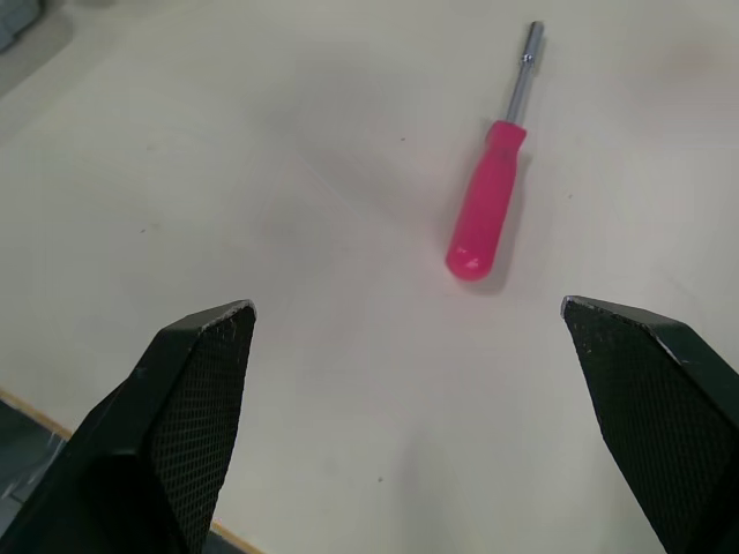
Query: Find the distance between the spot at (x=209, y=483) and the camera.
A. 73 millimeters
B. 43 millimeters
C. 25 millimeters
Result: A
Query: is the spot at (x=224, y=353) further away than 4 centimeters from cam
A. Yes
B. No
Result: A
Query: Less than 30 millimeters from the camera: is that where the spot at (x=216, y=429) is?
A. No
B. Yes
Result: A
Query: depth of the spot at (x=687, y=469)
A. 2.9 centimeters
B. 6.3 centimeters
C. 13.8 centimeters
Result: B
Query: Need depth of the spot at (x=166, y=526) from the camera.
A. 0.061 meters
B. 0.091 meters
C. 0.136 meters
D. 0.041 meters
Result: A
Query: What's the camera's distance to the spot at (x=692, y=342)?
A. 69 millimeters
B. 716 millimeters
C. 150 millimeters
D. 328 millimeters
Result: A
